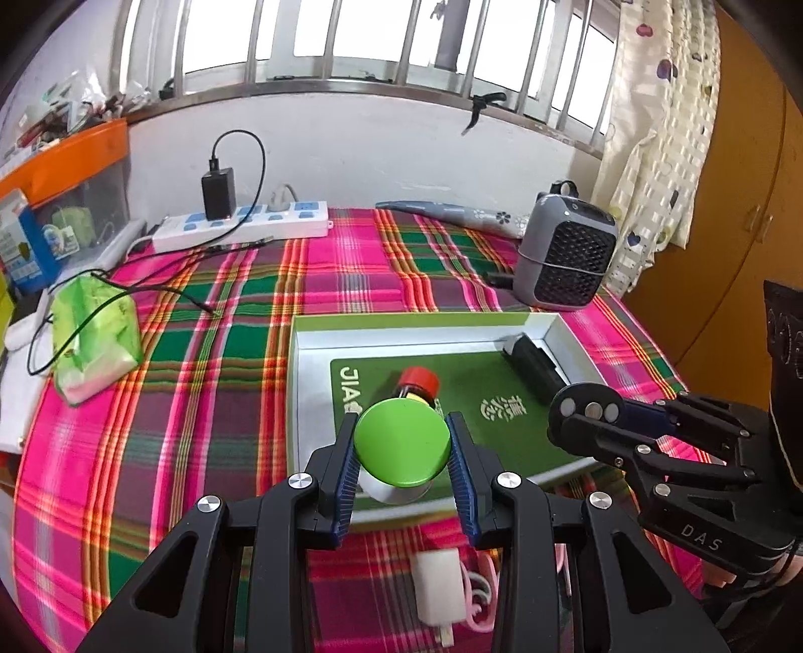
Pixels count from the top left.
Looking from the camera, should the label 'the disc at 577,417 is on the left of the white plug at 439,588' be rejected?
(A) yes
(B) no
A
If someone pokes the right side of the white power strip at 245,230 from the camera's perspective, does it slide farther or closer with respect to the disc at 577,417?
(A) farther
(B) closer
A
Two claims: the white power strip at 245,230 is to the left of the white plug at 439,588, or the white power strip at 245,230 is to the right of the white plug at 439,588, from the camera's view. Which direction appears in the false claim: right or left?
(A) right
(B) left
A
